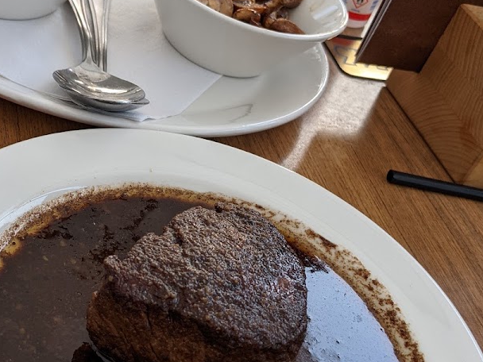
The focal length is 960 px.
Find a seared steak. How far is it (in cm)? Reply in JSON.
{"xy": [203, 305], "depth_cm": 45.0}
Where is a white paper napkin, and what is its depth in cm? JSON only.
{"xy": [63, 44], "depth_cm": 59.6}
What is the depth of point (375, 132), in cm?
65.6
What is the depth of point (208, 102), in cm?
60.9
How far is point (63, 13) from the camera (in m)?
0.625
